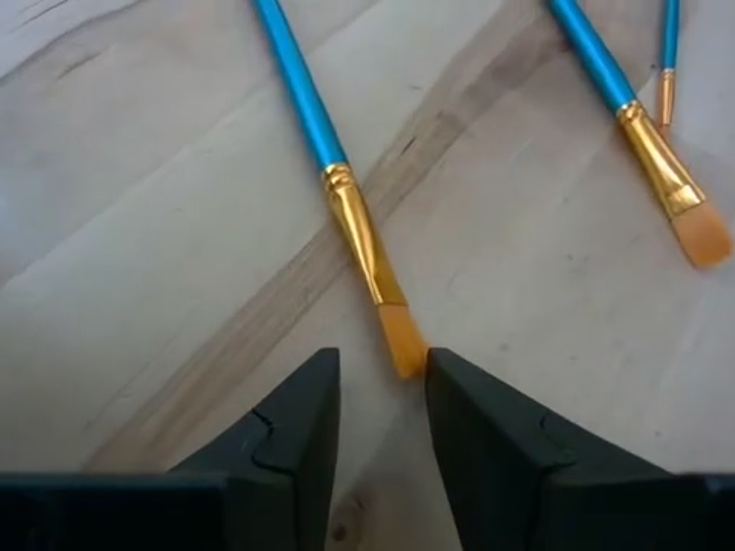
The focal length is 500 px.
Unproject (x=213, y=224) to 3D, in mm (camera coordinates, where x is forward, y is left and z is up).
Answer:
(120, 38, 13)

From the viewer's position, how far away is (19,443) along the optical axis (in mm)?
92

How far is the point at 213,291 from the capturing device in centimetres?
11.2

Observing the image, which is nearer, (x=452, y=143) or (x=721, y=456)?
(x=721, y=456)

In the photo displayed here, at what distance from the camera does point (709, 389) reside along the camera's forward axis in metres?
0.123

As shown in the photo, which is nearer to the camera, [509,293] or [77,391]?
[77,391]

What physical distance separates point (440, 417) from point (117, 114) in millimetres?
112

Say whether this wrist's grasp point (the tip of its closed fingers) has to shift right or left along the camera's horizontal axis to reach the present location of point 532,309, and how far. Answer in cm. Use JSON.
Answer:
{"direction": "right", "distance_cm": 3.6}

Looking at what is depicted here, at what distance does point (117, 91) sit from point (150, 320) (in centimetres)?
6.9

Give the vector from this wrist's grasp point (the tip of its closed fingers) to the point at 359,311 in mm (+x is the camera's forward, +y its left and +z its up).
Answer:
(7, 6, 12)

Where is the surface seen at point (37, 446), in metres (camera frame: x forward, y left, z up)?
(0.092, 0.064, -0.033)

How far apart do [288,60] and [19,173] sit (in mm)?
76

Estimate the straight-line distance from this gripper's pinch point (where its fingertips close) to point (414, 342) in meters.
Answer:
0.009

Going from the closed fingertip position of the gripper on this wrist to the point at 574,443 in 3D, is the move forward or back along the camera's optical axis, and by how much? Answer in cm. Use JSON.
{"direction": "back", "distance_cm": 4.4}

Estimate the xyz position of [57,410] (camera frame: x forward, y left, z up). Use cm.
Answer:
(9.6, 6.2, -2.7)

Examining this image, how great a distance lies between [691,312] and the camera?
132 millimetres

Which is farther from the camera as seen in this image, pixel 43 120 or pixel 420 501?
pixel 43 120

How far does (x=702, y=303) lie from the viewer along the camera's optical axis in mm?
134

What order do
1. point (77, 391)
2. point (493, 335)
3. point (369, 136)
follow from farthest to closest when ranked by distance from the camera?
point (369, 136) → point (493, 335) → point (77, 391)

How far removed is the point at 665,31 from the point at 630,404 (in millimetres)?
136

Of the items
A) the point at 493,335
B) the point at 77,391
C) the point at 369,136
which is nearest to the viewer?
the point at 77,391

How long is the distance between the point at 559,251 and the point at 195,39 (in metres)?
0.121

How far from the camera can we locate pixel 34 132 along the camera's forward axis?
122 millimetres

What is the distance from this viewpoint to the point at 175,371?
0.103 m

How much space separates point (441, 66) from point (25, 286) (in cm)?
13.1

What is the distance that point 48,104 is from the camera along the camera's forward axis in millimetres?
126

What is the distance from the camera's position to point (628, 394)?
0.119 m
